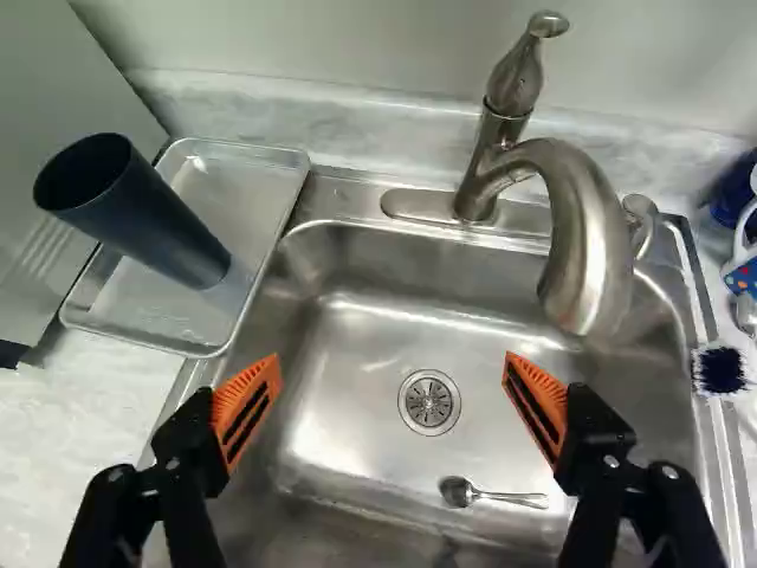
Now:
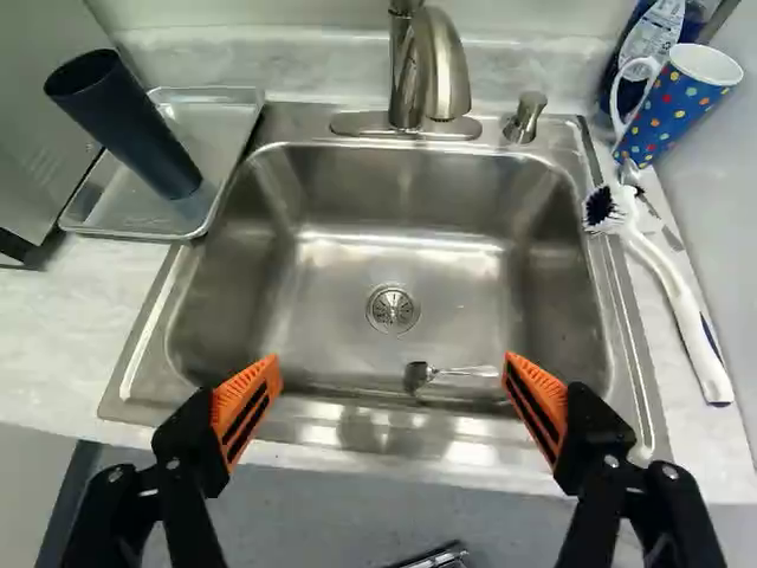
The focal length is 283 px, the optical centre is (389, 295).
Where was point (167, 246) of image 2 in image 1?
[182, 358]
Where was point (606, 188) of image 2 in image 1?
[733, 350]
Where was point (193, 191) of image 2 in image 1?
[219, 280]
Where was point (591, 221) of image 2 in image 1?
[709, 386]
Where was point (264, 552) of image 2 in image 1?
out of view
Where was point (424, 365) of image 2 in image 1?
[462, 483]
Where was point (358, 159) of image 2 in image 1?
[412, 245]
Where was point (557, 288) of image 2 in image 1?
[643, 438]
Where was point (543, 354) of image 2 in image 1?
hidden
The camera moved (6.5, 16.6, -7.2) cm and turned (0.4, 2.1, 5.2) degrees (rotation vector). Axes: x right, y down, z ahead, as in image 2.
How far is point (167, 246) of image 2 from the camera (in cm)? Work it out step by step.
Match in image 1: (182, 358)
Lens distortion: small
With the camera's turn undone = (182, 358) rotated by (-0.4, -2.1, -5.2) degrees = (172, 381)
Shift in y = 381 − 246 = 135 px
Pixels from centre = 381 − 295 = 86 px
Depth = (focal length × move down − pixels from centre × move ahead) / shift = (283 × 16.6 − 86 × (-7.2)) / 135 = (4697.8 − (-619.2)) / 135 = 5317 / 135 = 39.4 cm
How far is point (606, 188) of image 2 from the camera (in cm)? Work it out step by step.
Match in image 1: (733, 350)
Lens distortion: too large to triangulate
Depth by eye ≈ 36.3 cm
